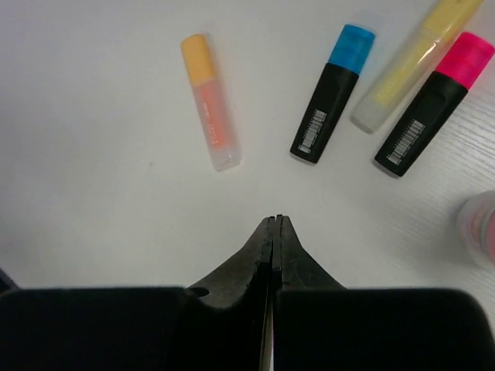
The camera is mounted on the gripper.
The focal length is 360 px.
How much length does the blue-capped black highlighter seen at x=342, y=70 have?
104 mm.
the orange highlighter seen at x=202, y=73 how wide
24 mm.
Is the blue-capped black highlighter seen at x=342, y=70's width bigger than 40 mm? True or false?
False.
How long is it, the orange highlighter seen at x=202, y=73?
116 mm.
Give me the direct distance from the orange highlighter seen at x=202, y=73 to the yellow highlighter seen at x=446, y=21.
188 mm.
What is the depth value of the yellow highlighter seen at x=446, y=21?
236 mm.
